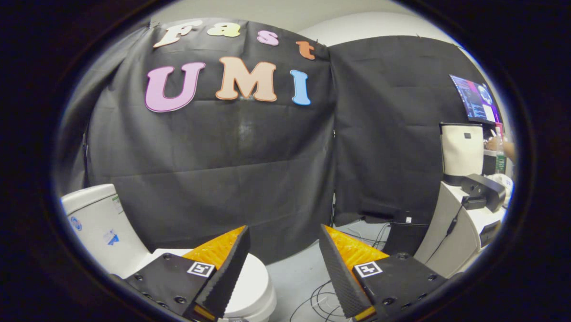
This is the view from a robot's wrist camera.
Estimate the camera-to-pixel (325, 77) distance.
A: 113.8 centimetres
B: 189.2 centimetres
A: 113.8 centimetres
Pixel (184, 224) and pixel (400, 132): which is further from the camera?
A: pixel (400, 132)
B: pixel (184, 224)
A: pixel (400, 132)
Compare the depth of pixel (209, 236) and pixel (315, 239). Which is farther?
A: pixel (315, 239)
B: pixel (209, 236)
A: pixel (315, 239)
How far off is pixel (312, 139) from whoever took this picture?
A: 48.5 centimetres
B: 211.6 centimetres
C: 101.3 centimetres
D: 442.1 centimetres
C: 101.3 centimetres
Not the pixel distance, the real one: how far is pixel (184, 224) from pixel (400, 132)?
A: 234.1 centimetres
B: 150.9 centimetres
B: 150.9 centimetres
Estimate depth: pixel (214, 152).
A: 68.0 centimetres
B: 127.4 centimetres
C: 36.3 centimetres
A: 68.0 centimetres
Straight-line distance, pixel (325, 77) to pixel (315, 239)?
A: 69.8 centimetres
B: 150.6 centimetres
B: 150.6 centimetres
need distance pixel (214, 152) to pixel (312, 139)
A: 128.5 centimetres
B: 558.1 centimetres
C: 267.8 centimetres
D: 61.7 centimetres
D: 61.7 centimetres
